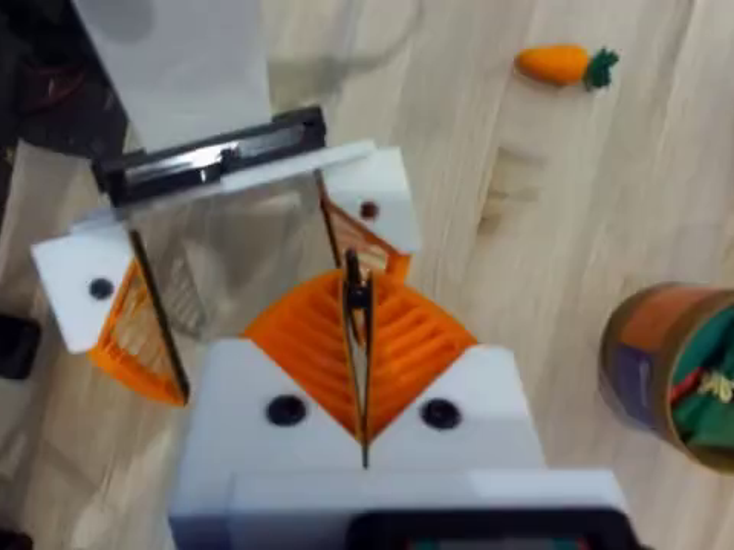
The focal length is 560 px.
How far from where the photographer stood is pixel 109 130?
0.400 m

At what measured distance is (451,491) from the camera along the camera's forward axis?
4.19 inches

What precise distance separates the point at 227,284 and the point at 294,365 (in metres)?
0.296

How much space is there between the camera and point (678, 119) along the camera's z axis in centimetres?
49.8

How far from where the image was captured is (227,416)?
13.5cm

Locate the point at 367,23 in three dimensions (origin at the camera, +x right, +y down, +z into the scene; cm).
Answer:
(0.0, -19.7, 43.5)

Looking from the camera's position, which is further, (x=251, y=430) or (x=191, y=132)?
(x=191, y=132)

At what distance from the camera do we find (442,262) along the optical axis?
1.544 feet

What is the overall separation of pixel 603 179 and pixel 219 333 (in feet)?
1.150

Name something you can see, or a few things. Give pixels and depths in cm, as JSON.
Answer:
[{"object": "thin dark screw", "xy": [354, 291], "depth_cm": 18.6}, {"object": "bucket", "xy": [710, 381], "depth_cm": 43.6}]

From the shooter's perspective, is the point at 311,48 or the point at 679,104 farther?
the point at 679,104

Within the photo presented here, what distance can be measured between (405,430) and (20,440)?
413 millimetres

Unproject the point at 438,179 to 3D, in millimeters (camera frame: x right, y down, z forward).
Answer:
(58, -79, 462)

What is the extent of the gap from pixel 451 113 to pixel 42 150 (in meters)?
0.315

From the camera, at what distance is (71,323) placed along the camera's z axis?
0.817ft

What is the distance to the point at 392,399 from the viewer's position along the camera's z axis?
14.8cm

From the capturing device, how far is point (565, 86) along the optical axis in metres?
0.471

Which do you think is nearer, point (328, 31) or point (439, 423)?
point (439, 423)
